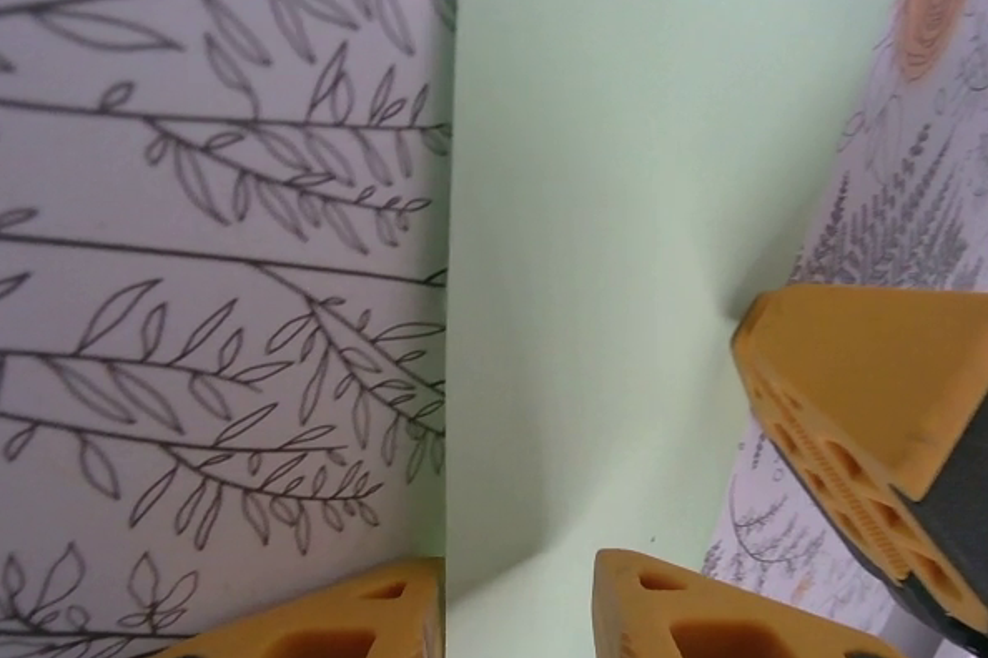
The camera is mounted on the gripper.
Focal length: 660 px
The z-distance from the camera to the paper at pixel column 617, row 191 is 4 inches.
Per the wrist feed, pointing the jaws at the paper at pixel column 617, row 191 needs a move up.
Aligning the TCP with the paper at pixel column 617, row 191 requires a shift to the right.
